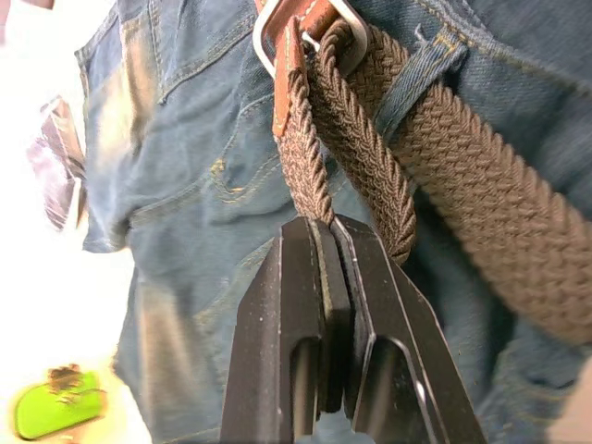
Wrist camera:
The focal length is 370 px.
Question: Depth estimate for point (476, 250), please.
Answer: about 4.3 inches

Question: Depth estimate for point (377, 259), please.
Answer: about 2.8 inches

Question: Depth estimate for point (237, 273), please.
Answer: about 9.8 inches

